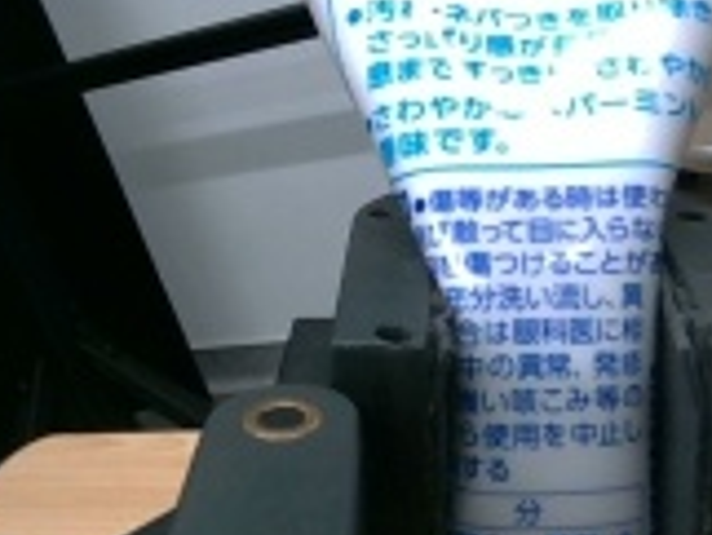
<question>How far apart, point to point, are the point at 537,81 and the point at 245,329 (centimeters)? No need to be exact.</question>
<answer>172 cm</answer>
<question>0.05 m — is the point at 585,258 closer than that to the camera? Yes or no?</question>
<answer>no</answer>
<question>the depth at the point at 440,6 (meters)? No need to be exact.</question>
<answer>0.09 m</answer>
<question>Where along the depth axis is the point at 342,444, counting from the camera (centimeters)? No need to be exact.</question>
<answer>7 cm</answer>
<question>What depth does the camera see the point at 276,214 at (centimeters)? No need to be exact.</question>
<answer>163 cm</answer>
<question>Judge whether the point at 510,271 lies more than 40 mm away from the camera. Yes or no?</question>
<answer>yes</answer>
